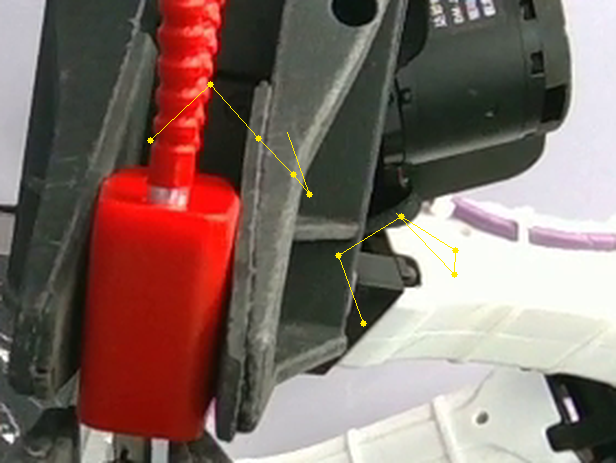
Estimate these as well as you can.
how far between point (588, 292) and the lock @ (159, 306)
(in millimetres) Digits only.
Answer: 304
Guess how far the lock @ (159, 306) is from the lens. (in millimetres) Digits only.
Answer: 116
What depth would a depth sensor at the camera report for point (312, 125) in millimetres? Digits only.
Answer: 147
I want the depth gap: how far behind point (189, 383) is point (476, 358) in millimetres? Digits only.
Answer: 277
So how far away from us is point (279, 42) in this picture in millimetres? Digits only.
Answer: 159
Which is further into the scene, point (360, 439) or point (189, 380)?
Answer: point (360, 439)
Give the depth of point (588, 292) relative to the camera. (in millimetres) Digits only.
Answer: 393
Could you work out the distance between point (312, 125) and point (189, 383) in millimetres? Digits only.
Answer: 47
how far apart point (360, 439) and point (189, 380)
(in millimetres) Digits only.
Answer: 458
